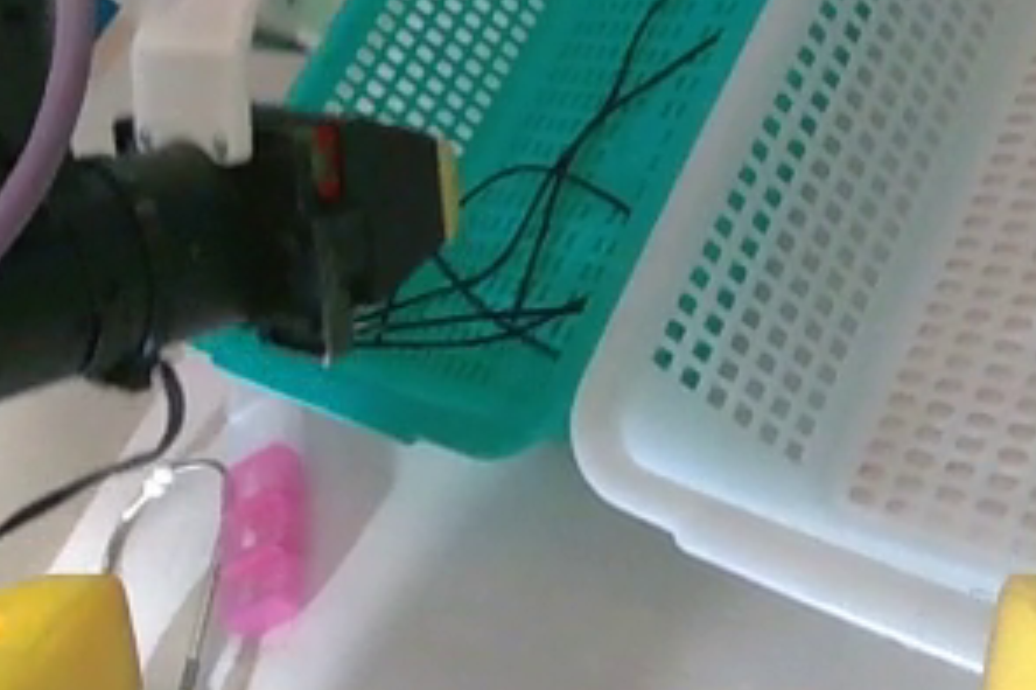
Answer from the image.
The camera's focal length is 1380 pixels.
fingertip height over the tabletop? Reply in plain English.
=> To bring its tips level with the tabletop, the hand must descend 0.360 m.
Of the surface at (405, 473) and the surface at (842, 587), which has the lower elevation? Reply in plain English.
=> The one that's lower is the surface at (405, 473).
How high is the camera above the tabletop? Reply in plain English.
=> The camera is 0.437 m above the tabletop.
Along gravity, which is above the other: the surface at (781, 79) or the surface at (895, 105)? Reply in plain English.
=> Of the surface at (781, 79) and the surface at (895, 105), the surface at (781, 79) is higher.
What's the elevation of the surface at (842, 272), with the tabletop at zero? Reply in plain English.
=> Measured up from the tabletop, the surface at (842, 272) is at 0.037 m.
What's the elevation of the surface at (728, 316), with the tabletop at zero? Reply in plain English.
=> Relative to the tabletop, the height of the surface at (728, 316) is 0.074 m.
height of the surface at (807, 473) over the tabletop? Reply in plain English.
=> Measured up from the tabletop, the surface at (807, 473) is at 0.016 m.
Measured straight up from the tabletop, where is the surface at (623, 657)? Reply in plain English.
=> The surface at (623, 657) is 0.000 m above the tabletop.
